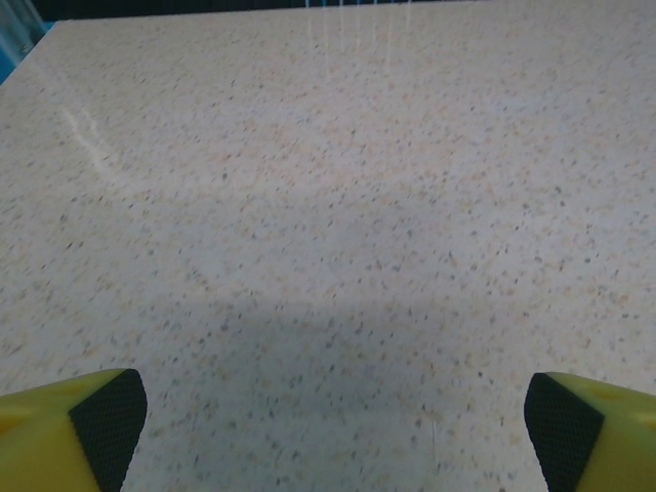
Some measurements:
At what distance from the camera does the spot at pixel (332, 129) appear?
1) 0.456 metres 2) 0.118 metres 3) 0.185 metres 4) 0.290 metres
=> 4) 0.290 metres
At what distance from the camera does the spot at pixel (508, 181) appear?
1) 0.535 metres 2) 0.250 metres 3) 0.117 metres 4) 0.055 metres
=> 2) 0.250 metres
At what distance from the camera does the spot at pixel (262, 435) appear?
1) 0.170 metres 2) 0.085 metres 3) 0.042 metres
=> 1) 0.170 metres
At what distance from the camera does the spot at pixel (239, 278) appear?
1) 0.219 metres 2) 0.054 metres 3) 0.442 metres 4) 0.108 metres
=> 1) 0.219 metres
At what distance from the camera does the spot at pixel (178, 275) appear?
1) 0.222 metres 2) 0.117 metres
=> 1) 0.222 metres
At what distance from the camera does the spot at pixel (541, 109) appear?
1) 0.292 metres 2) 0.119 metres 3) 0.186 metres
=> 1) 0.292 metres
